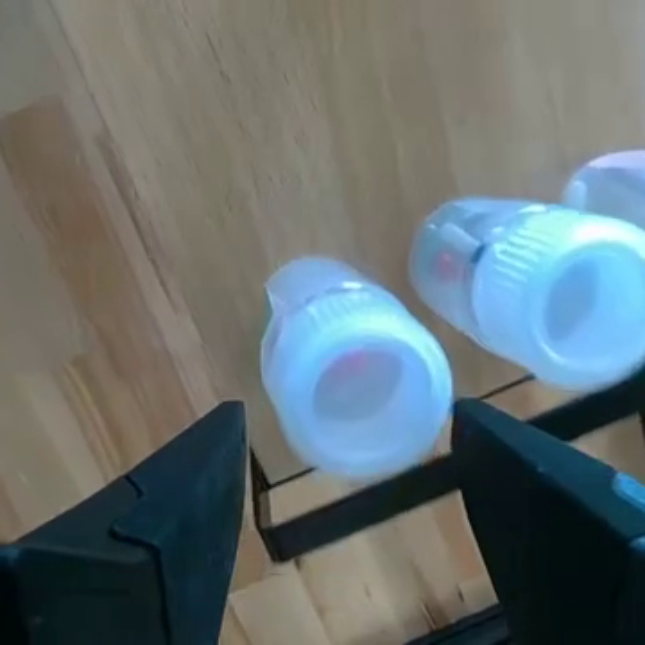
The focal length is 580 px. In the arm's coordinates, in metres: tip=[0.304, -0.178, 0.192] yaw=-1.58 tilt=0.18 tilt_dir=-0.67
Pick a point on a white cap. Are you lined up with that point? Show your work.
White cap: at (353, 361)
Where the gripper would land: (359, 421)
Offset right in the image ~ -0.002 m
Offset up in the image ~ 0.013 m
Image right, in the arm's axes = (cos(yaw), sin(yaw)) = (cos(-1.58), sin(-1.58)) = (-0.009, -1.000)
Image up, in the arm's axes = (-sin(yaw), cos(yaw)) = (1.000, -0.009)
Move = offset right * image right + offset up * image up = -0.002 * (-0.009, -1.000) + 0.013 * (1.000, -0.009) = (0.013, 0.002) m
Target = tip + move = (0.304, -0.178) + (0.013, 0.002) = (0.317, -0.176) m
Length of the move = sqrt(0.013**2 + 0.002**2) = 0.013 m
Lined up (within 0.02 m)? 0.013 < 0.02, so yes
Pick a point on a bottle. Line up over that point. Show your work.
Bottle: at (545, 278)
Where the gripper would land: (359, 421)
Offset right in the image ~ 0.033 m
Offset up in the image ~ 0.027 m
Image right, in the arm's axes = (cos(yaw), sin(yaw)) = (cos(-1.58), sin(-1.58)) = (-0.009, -1.000)
Image up, in the arm's axes = (-sin(yaw), cos(yaw)) = (1.000, -0.009)
Move = offset right * image right + offset up * image up = 0.033 * (-0.009, -1.000) + 0.027 * (1.000, -0.009) = (0.027, -0.033) m
Target = tip + move = (0.304, -0.178) + (0.027, -0.033) = (0.331, -0.211) m
Length of the move = sqrt(0.027**2 + (-0.033)**2) = 0.043 m
Lined up before moving (within 0.02 m)? 0.043 >= 0.02, so no
